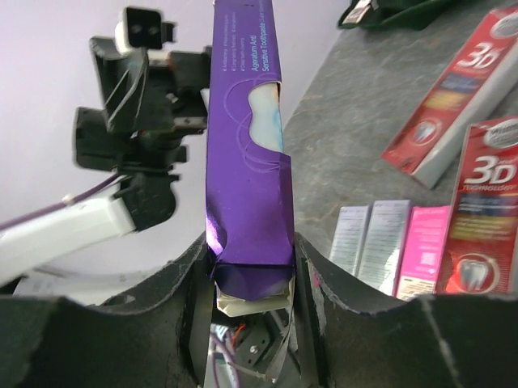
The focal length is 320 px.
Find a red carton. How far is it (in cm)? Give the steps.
Pixel: (481, 76)
Opposite edges: (441, 76), (490, 112)
Size in the image = √((490 − 441)² + (112 − 76)²) = 61 px
Physical size ≈ 6.7 cm
Depth = focal length × physical size / size in the image = 320 × 6.7 / 61 = 35.1 cm
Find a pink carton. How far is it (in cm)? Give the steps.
Pixel: (429, 221)
Opposite edges: (405, 248), (441, 256)
Size in the image = √((441 − 405)² + (256 − 248)²) = 37 px
Physical size ≈ 3.5 cm
Depth = focal length × physical size / size in the image = 320 × 3.5 / 37 = 30.3 cm
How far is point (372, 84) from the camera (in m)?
0.514
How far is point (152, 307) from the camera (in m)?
0.064
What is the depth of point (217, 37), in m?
0.180
